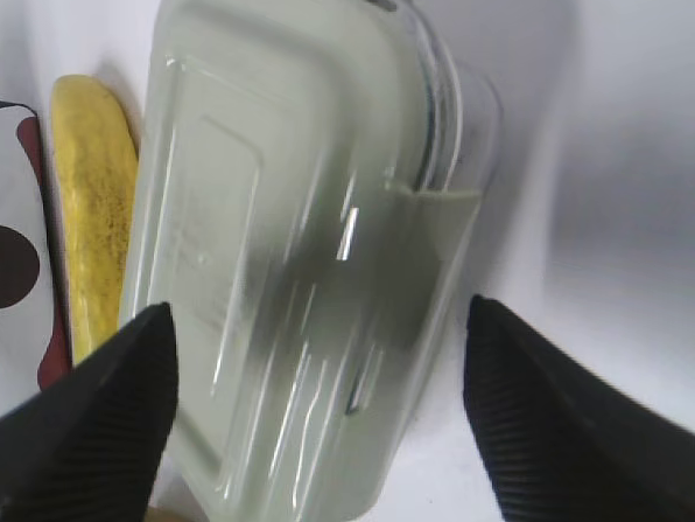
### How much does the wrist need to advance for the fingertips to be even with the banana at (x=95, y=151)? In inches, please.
6.8

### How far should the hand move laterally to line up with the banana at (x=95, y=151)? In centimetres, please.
10.6 to the left

